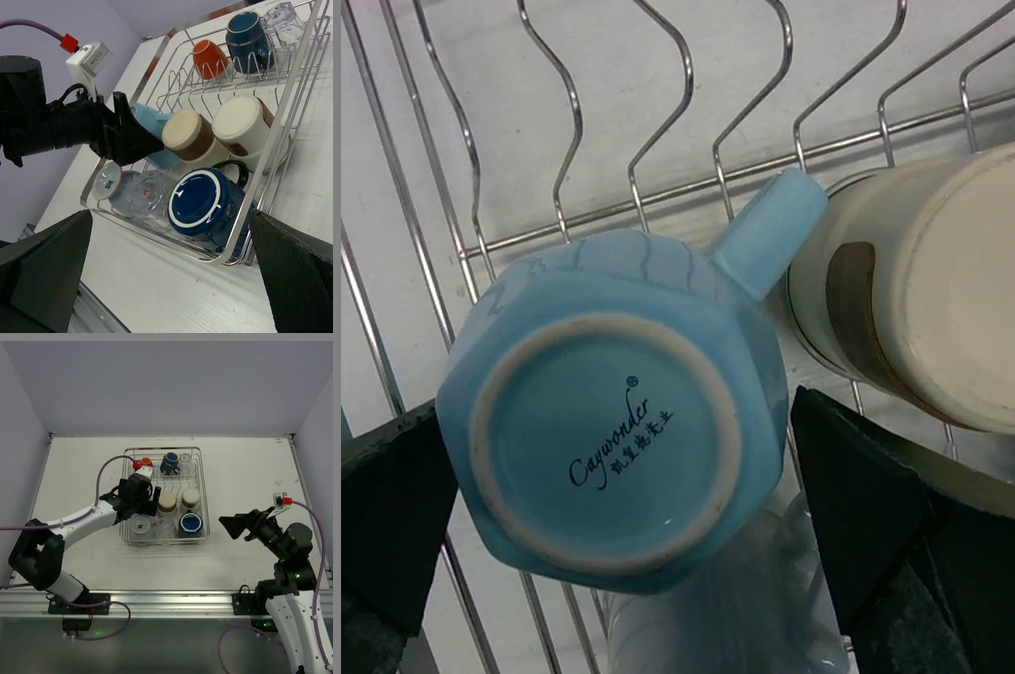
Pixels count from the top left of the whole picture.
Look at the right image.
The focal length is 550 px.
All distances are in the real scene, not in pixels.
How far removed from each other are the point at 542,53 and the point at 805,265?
0.449ft

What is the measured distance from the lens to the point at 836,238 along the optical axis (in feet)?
0.510

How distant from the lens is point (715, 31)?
214 mm

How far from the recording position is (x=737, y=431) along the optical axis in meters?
0.092

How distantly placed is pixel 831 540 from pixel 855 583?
0.013m

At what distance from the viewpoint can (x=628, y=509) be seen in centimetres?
9.3

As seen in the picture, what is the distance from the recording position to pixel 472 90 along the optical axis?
0.217m

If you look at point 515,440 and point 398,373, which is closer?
point 515,440

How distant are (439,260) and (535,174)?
0.054m

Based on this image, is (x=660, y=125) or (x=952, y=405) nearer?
(x=952, y=405)

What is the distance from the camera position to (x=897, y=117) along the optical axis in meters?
0.219

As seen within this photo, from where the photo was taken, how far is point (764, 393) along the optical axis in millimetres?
99

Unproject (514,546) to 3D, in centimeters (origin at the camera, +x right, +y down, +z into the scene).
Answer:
(-2.9, 3.7, 9.5)

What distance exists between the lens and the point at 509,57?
216mm

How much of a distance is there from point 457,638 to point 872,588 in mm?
218

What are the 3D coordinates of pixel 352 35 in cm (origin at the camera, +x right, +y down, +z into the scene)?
(-13.2, -12.3, 21.6)

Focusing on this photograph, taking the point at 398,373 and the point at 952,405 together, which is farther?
the point at 398,373
